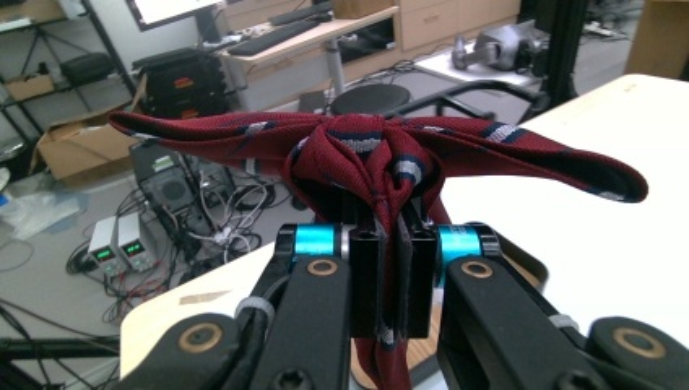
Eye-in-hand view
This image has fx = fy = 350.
nearer the camera, pixel [642, 203] or pixel [23, 210] = pixel [642, 203]
pixel [190, 28] distance to camera (metres) = 2.57
pixel [168, 216] camera depth (metres) = 1.38
which nearer pixel [257, 194] vs pixel [561, 189] = pixel [561, 189]
Euclidean pixel [190, 28]–pixel [642, 203] (metres) = 2.89
range to pixel [247, 78] (metres) = 1.69
